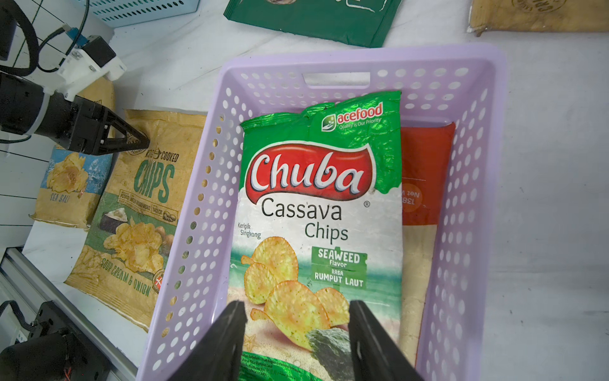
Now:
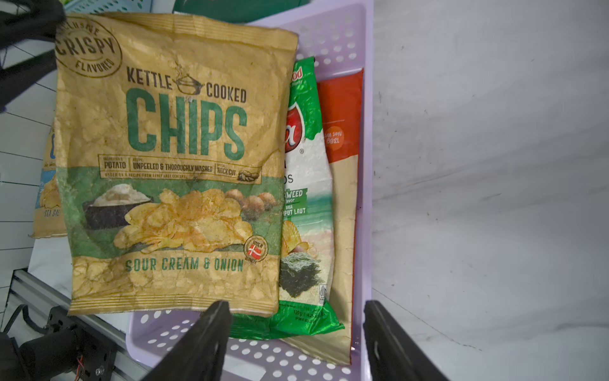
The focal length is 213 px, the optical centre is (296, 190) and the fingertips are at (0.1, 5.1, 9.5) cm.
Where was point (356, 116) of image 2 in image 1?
[441, 178]
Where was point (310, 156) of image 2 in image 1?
[378, 213]
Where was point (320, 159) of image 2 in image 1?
[393, 221]
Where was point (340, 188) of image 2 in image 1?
[409, 261]
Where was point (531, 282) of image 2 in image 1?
out of view
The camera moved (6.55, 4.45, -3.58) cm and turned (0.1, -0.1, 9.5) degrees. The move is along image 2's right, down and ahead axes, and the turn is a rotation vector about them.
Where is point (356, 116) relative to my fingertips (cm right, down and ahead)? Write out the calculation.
Match in image 1: (441, 178)
Lens distortion: small
Corrected for the turn = (441, 178) rotated by (-0.1, 0.1, -9.5) degrees = (438, 155)
Parallax in x = 438 - 356 = 82 px
Pixels from centre = 438 - 296 = 142 px
Depth = (focal length * move right - pixels from centre * move ahead) / parallax = (213 * 6.55 - 142 * (-3.58)) / 82 = (1395.15 - (-508.36)) / 82 = 1903.51 / 82 = 23.2 cm
Right of the camera ≈ 6.6 cm
Down from the camera ≈ -7.6 cm
From the fingertips = (right, down, depth) - fingertips = (6.6, -7.6, 23.2) - (0.1, 5.1, 9.5) = (6.5, -12.7, 13.7) cm
Is that point where the fingertips would close? no
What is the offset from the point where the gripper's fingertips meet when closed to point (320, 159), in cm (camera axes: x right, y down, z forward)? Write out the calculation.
Match in image 1: (393, 221)
Lens distortion: small
Corrected for the turn = (393, 221) rotated by (-0.1, 0.1, -9.5) degrees = (397, 205)
Parallax in x = 397 - 320 = 77 px
Pixels from centre = 397 - 296 = 101 px
Depth = (focal length * move right - pixels from centre * move ahead) / parallax = (213 * 6.55 - 101 * (-3.58)) / 77 = (1395.15 - (-361.58)) / 77 = 1756.73 / 77 = 22.8 cm
Right of the camera ≈ 2.6 cm
Down from the camera ≈ -3.1 cm
From the fingertips = (right, down, depth) - fingertips = (2.6, -3.1, 22.8) - (0.1, 5.1, 9.5) = (2.5, -8.2, 13.3) cm
Is that point where the fingertips would close? no
